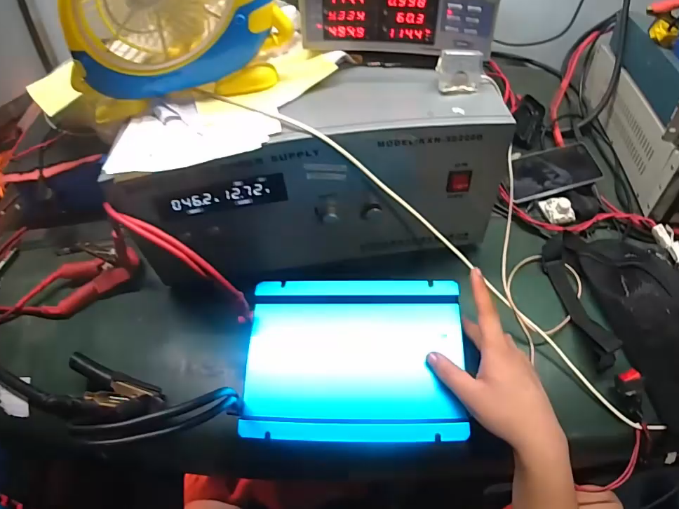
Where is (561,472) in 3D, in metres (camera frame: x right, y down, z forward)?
(0.188, 0.189, 0.301)

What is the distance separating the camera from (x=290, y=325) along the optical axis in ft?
1.482

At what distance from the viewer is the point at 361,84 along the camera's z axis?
43.2 cm

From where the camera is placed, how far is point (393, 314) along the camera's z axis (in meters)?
0.438

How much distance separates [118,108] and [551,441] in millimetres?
583

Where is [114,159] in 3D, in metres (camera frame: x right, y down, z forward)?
(-0.228, -0.099, 0.383)

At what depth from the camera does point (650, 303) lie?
427 millimetres

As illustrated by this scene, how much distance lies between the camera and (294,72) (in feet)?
1.479

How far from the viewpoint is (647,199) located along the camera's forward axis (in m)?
0.558

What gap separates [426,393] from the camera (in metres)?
0.389

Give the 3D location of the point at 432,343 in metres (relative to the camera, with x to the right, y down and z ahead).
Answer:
(0.090, 0.088, 0.410)

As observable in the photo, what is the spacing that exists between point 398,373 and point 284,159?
235 mm

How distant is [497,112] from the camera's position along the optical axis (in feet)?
1.307

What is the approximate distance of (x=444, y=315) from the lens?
0.427m
